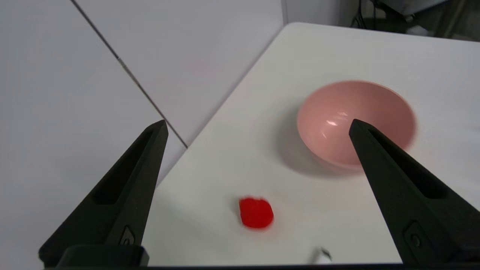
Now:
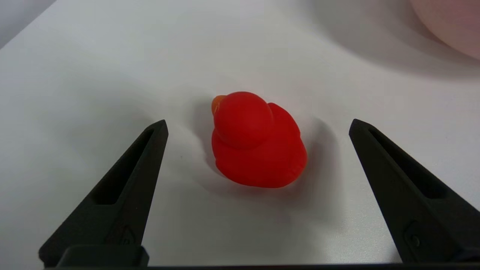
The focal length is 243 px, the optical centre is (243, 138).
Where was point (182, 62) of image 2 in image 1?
[227, 183]
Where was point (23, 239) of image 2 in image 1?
[175, 257]
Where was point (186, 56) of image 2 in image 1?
[228, 180]
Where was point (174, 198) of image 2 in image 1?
[227, 238]
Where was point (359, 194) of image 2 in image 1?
[297, 230]
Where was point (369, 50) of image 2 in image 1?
[300, 169]
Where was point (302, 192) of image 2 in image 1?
[275, 231]
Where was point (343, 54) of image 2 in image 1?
[290, 172]
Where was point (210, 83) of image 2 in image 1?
[238, 190]
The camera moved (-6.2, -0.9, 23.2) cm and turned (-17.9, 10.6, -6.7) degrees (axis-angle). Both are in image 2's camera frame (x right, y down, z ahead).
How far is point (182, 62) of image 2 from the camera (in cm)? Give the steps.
Same point in image 1: (227, 183)
Lens distortion: small
Corrected for the turn = (227, 183) rotated by (17.9, -10.6, 6.7) degrees = (180, 102)
Parallax in y = 102 - 62 = 40 px
Pixels from centre = 102 - 138 = -36 px
Depth = (focal length · move down - pixels from centre · move ahead) / parallax = (243 · (-0.9) - (-36) · 23.2) / 40 = (-218.7 - (-835.2)) / 40 = 616.5 / 40 = 15.4 cm
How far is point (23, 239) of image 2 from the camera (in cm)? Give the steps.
Same point in image 1: (175, 257)
Lens distortion: small
Corrected for the turn = (175, 257) rotated by (17.9, -10.6, 6.7) degrees = (123, 167)
Parallax in x = 123 - 23 = 100 px
Pixels from centre = 123 - 243 = -120 px
Depth = (focal length · move right - pixels from centre · move ahead) / parallax = (243 · (-6.2) - (-120) · 23.2) / 100 = (-1506.6 - (-2784)) / 100 = 1277.4 / 100 = 12.8 cm
